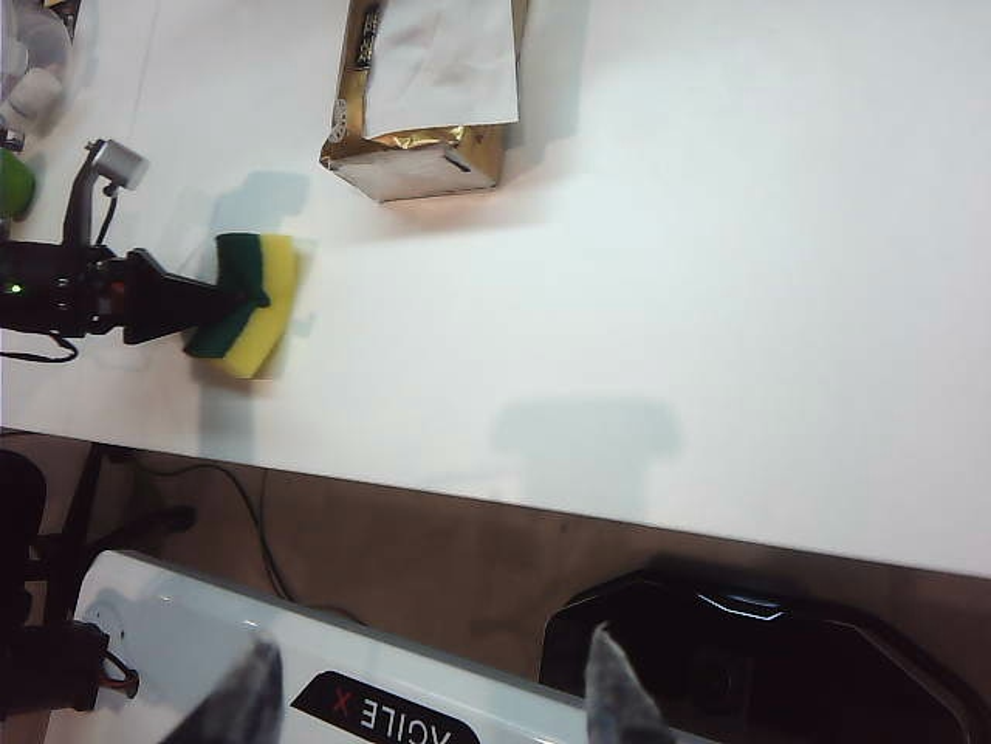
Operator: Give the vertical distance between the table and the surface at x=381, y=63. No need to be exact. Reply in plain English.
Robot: Relative to the table, the height of the surface at x=381, y=63 is 6 cm.
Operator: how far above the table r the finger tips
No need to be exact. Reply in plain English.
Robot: To bring its tips level with the table, the hand must descend 23 cm.
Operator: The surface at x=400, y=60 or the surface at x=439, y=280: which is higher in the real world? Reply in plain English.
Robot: Of the surface at x=400, y=60 and the surface at x=439, y=280, the surface at x=400, y=60 is higher.
